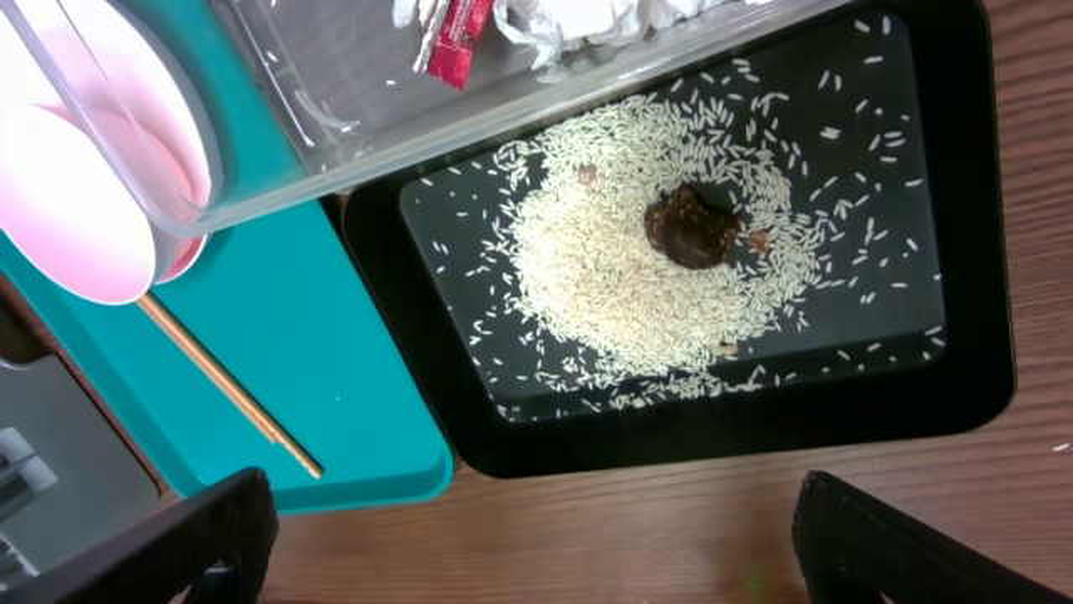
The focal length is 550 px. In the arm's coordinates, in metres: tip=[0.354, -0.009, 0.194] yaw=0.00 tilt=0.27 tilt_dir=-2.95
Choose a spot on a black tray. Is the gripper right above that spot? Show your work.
Black tray: at (936, 396)
Spot straight below the gripper: (639, 191)
Error right in the image ≈ 0.146 m
Error up in the image ≈ -0.081 m
Image right, in the arm's axes = (cos(yaw), sin(yaw)) = (cos(0.00), sin(0.00)) = (1.000, 0.000)
Image up, in the arm's axes = (-sin(yaw), cos(yaw)) = (0.000, 1.000)
Move = error right × image right + error up × image up = 0.146 × (1.000, 0.000) + (-0.081) × (0.000, 1.000) = (0.146, -0.081) m
Goal = tip + move = (0.354, -0.009) + (0.146, -0.081) = (0.500, -0.090) m
Length of the move = √(0.146² + (-0.081)²) = 0.167 m
Lined up (within 0.02 m)? 0.167 ≥ 0.02, so no
